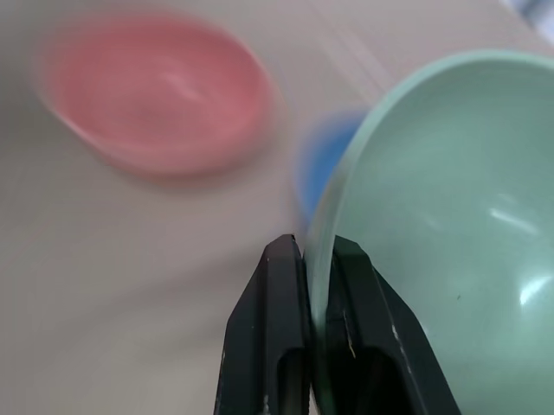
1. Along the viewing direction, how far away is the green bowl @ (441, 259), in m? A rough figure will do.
0.13 meters
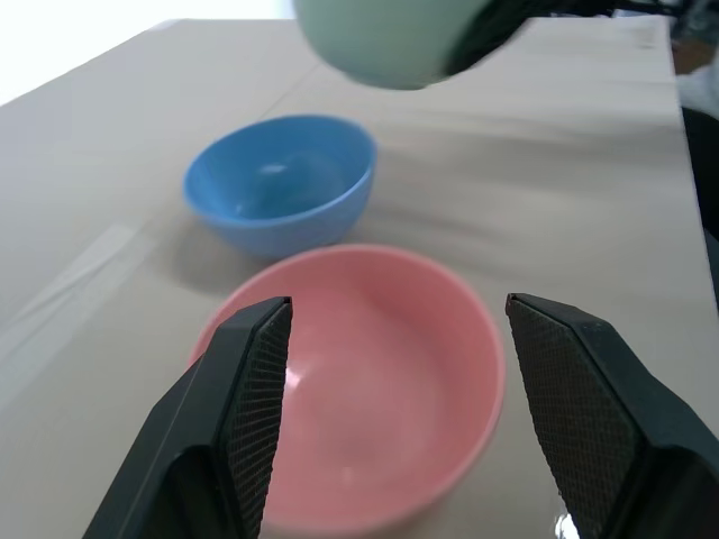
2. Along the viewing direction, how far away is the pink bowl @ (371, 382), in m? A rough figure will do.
0.24 meters
